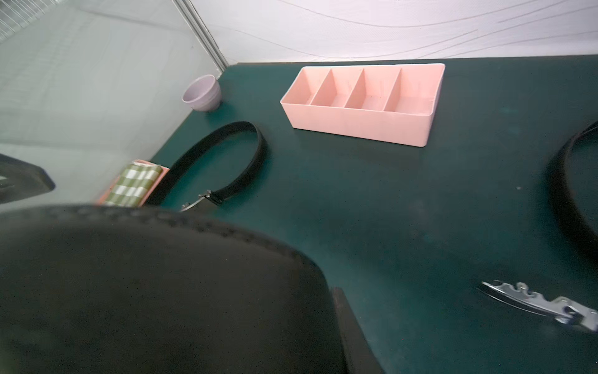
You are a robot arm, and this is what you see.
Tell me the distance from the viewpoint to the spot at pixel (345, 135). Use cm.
44.6 cm.
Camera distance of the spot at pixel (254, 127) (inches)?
20.5 in.
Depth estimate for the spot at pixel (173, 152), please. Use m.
0.624 m.
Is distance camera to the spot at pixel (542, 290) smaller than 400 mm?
Yes.
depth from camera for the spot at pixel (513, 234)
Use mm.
268 mm.
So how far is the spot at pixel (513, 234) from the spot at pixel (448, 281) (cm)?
10.2 cm.
